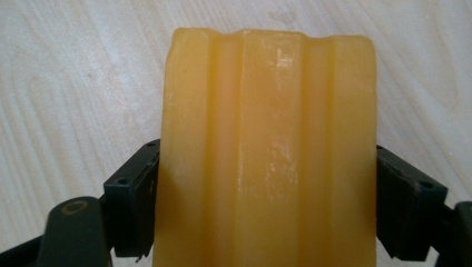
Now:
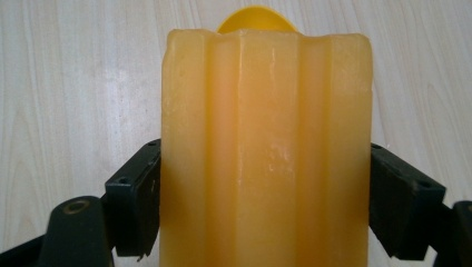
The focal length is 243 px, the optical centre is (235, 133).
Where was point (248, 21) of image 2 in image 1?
out of view
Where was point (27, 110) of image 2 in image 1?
out of view
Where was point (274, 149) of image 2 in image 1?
moved
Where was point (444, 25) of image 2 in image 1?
out of view
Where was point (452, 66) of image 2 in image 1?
out of view
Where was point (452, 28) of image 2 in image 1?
out of view
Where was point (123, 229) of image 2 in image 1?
on the gripper
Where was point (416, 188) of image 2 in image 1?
on the gripper
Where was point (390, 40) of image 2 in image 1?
out of view
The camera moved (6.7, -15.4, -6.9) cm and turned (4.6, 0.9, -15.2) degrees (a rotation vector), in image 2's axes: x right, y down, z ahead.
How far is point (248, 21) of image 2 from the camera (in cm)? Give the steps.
In image 1: out of view, so can't triangulate
Depth ≈ 15.9 cm
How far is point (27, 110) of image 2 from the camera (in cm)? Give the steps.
In image 1: out of view, so can't triangulate
Depth ≈ 19.9 cm
